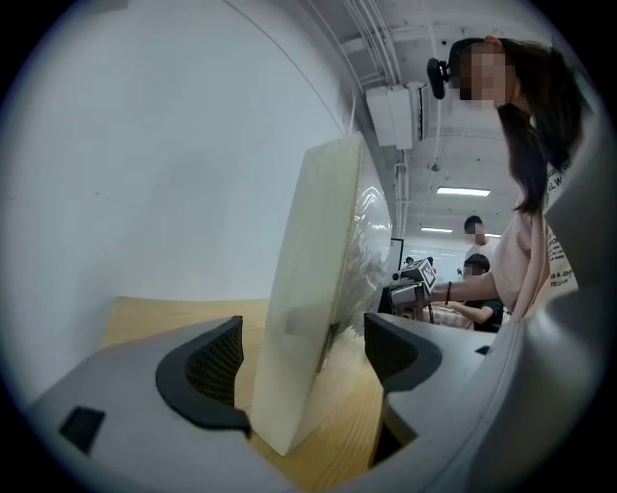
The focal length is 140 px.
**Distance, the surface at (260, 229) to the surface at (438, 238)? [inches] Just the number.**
236.4

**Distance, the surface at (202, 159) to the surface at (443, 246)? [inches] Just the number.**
250.4

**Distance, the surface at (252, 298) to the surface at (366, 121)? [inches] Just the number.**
100.4

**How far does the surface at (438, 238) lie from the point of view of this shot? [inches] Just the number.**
164.5

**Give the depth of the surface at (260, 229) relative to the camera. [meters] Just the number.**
0.590

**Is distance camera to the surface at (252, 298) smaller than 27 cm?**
nope

